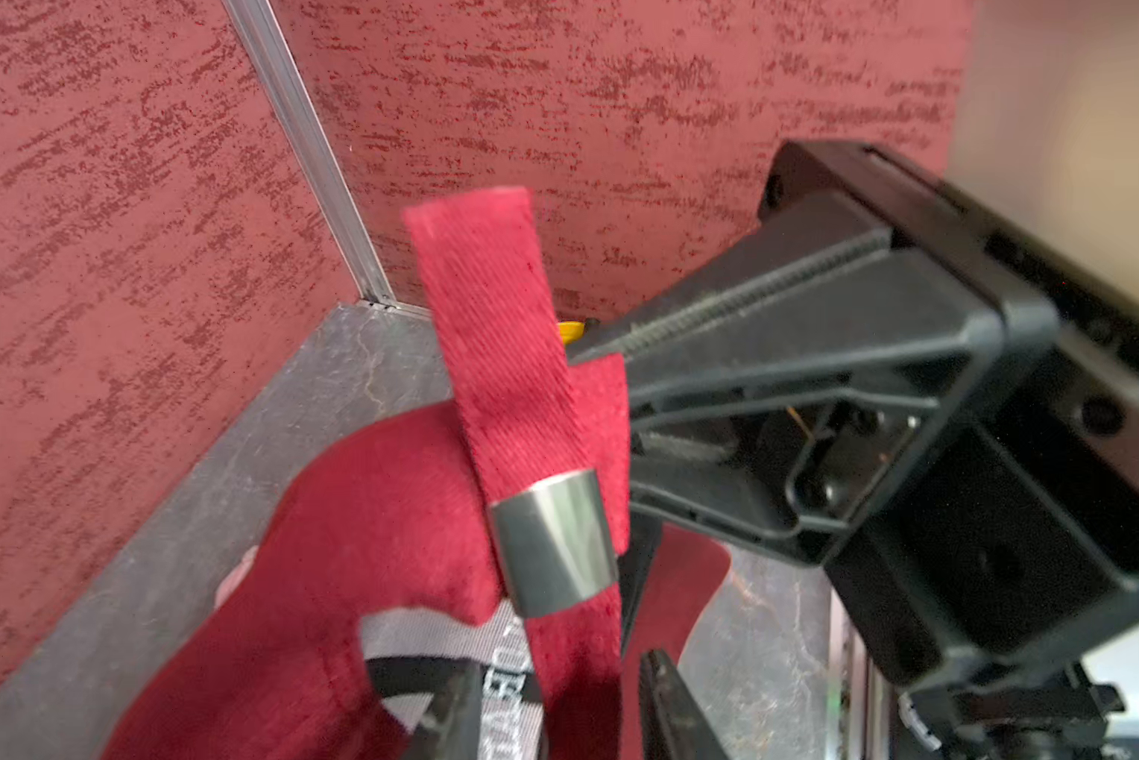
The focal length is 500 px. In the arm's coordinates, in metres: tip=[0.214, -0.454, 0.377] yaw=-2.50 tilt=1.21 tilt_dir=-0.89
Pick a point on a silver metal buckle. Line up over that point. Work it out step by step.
Silver metal buckle: pixel (551, 543)
Spot straight below the gripper: (561, 677)
Error right in the image ≈ 0.001 m
Error up in the image ≈ 0.010 m
Image right, in the arm's axes = (cos(yaw), sin(yaw)) = (cos(-2.50), sin(-2.50)) = (-0.801, -0.598)
Image up, in the arm's axes = (-sin(yaw), cos(yaw)) = (0.598, -0.801)
Move = error right × image right + error up × image up = 0.001 × (-0.801, -0.598) + 0.010 × (0.598, -0.801) = (0.005, -0.009) m
Target = tip + move = (0.214, -0.454) + (0.005, -0.009) = (0.219, -0.463) m
Length of the move = √(0.005² + (-0.009)²) = 0.010 m
Lined up before the move (within 0.02 m)? 0.010 < 0.02, so yes
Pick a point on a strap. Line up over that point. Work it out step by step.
Strap: pixel (493, 322)
Spot straight below the gripper: (561, 677)
Error right in the image ≈ -0.004 m
Error up in the image ≈ 0.031 m
Image right, in the arm's axes = (cos(yaw), sin(yaw)) = (cos(-2.50), sin(-2.50)) = (-0.801, -0.598)
Image up, in the arm's axes = (-sin(yaw), cos(yaw)) = (0.598, -0.801)
Move = error right × image right + error up × image up = -0.004 × (-0.801, -0.598) + 0.031 × (0.598, -0.801) = (0.022, -0.022) m
Target = tip + move = (0.214, -0.454) + (0.022, -0.022) = (0.236, -0.476) m
Length of the move = √(0.022² + (-0.022)²) = 0.031 m
Lined up before the move (within 0.02 m)? 0.031 ≥ 0.02, so no
